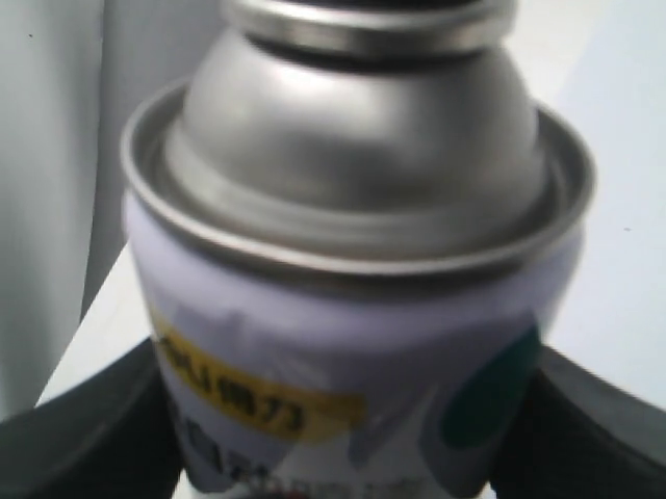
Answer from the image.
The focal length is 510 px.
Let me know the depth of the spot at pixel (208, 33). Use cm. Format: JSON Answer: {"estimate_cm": 69.8}
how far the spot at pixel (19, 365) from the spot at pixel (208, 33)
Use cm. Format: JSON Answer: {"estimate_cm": 50.5}
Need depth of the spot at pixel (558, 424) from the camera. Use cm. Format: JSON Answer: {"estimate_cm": 7.6}
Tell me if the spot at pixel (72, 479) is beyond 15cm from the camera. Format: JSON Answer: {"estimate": false}
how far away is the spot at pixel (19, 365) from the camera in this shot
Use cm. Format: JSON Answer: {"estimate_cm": 67.7}
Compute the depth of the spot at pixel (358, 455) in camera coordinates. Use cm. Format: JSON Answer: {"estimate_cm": 6.8}
